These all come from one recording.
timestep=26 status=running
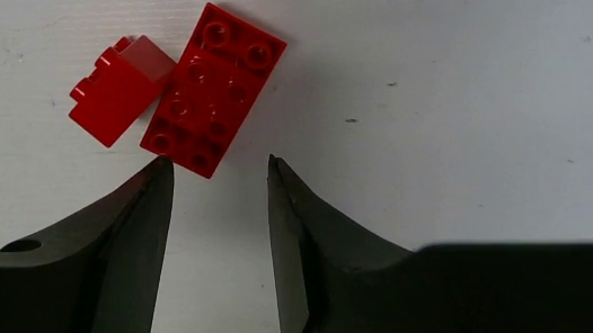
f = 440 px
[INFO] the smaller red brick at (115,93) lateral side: left
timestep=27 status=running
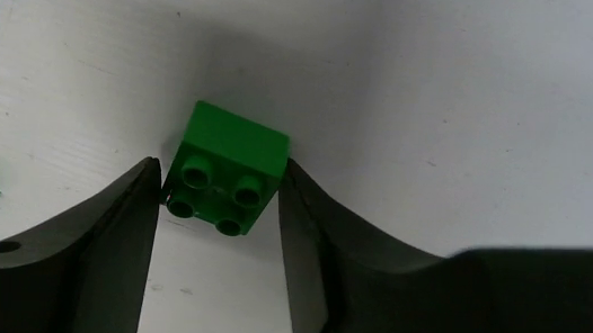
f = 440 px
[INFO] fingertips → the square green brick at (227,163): 0.024 meters
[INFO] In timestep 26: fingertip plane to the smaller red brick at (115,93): 0.023 meters
